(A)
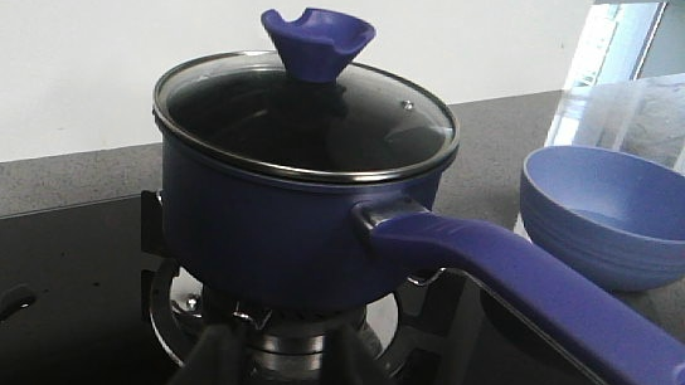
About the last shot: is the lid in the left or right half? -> Left
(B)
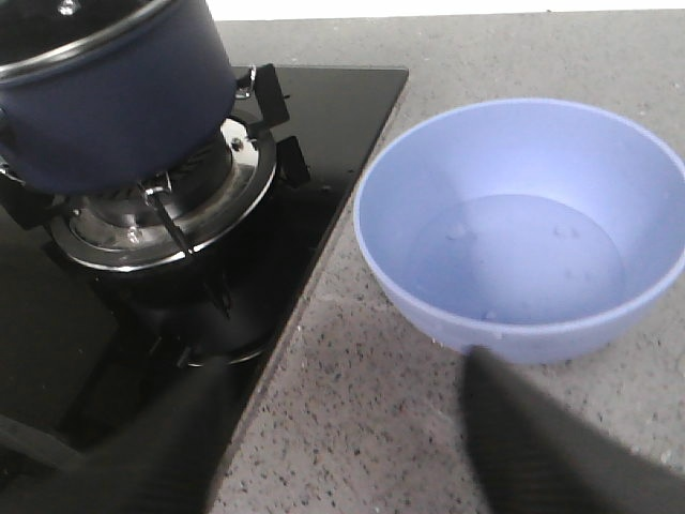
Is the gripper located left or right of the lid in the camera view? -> Right
